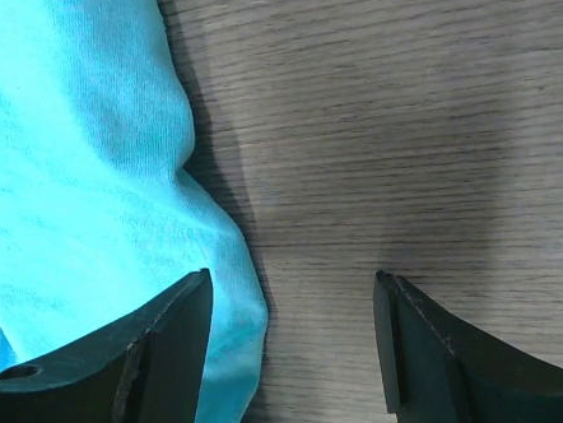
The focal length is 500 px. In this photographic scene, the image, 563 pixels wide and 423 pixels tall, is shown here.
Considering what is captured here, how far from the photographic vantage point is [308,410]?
0.578 ft

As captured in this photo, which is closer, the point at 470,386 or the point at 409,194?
the point at 470,386

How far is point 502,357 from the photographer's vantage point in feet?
0.269

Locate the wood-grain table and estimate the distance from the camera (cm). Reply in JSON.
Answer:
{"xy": [466, 114], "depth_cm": 12.8}

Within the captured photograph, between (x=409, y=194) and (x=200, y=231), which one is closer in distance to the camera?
(x=409, y=194)

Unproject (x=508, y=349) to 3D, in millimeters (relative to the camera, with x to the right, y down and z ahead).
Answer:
(41, 25, 86)

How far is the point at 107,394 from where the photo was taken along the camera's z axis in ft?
0.245

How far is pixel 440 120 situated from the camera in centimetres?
13.1

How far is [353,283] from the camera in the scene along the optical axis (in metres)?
0.155

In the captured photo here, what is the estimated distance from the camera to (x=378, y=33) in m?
0.131

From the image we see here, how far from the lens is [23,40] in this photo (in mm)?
134

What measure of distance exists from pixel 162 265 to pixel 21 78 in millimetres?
71

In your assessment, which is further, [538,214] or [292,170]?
[292,170]

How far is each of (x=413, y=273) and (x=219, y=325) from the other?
6.5 centimetres

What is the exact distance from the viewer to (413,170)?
138 mm

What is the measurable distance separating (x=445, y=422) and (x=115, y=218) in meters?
0.128

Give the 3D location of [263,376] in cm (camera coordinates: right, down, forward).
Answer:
(-0.7, 6.0, 17.9)

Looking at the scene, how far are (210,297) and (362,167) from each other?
59 mm
